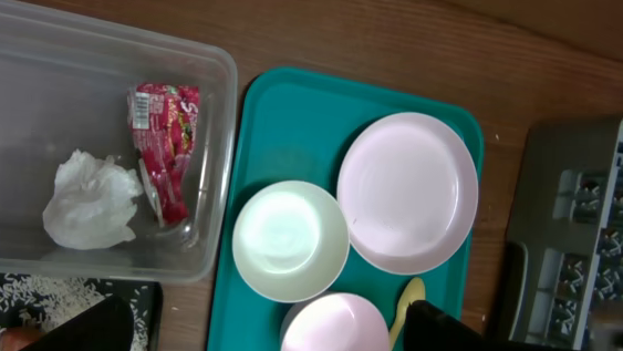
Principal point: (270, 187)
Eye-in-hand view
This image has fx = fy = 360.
Q1. How would the fingertips need to move, in millimeters along the camera axes x right, y up, z forward, to reach the red snack wrapper? Give x, y, z.
A1. (-101, 113, 250)

